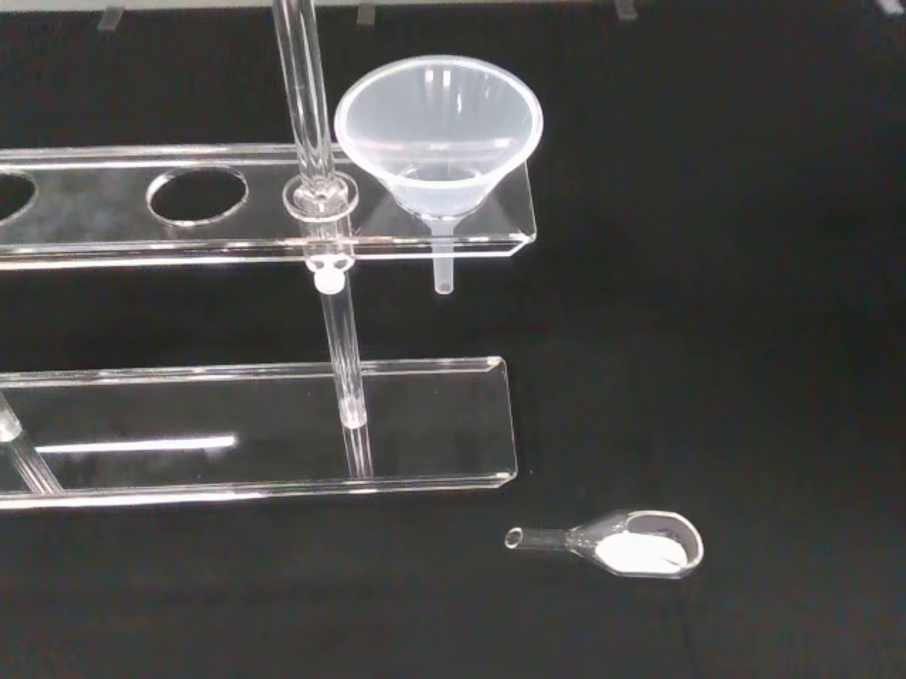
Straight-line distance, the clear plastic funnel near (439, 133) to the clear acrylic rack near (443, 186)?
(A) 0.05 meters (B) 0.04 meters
A
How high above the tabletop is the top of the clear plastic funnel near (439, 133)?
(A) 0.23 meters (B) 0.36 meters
A
